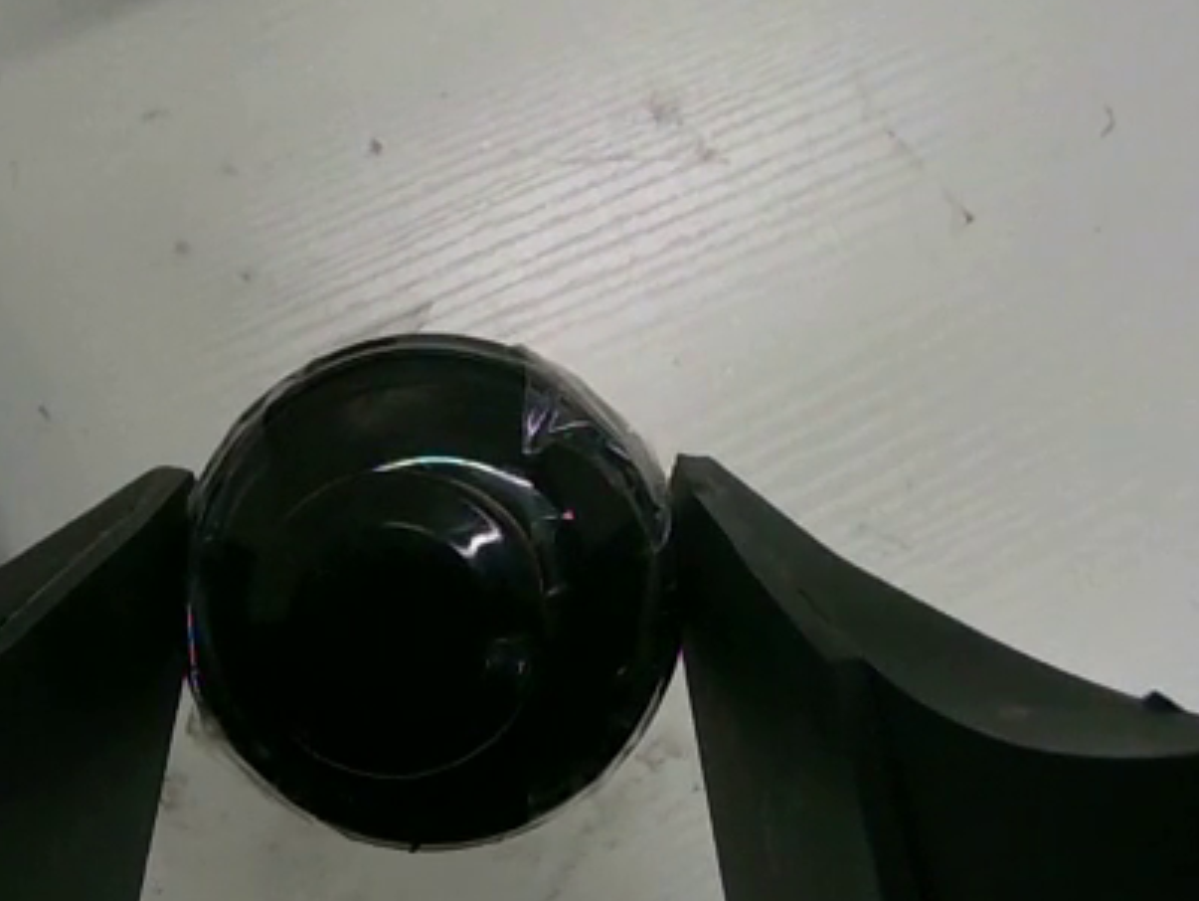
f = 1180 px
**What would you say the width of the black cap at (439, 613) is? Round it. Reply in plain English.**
The physical width of the black cap at (439, 613) comes out to 5 cm.

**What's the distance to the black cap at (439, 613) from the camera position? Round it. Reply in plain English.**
Looking through the camera, the black cap at (439, 613) is about 11 cm away.

